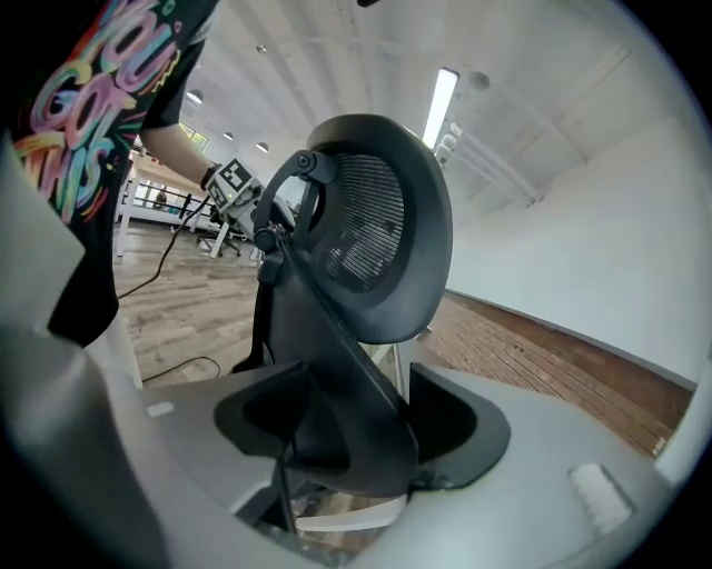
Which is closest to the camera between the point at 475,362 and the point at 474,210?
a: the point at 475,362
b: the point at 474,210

a

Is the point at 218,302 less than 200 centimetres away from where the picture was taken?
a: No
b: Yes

b

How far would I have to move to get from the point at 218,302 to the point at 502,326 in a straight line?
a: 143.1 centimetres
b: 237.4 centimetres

b

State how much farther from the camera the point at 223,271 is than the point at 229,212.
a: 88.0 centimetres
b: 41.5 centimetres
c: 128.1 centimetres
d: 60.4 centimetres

c

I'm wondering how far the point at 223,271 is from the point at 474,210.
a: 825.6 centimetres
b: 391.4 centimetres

b

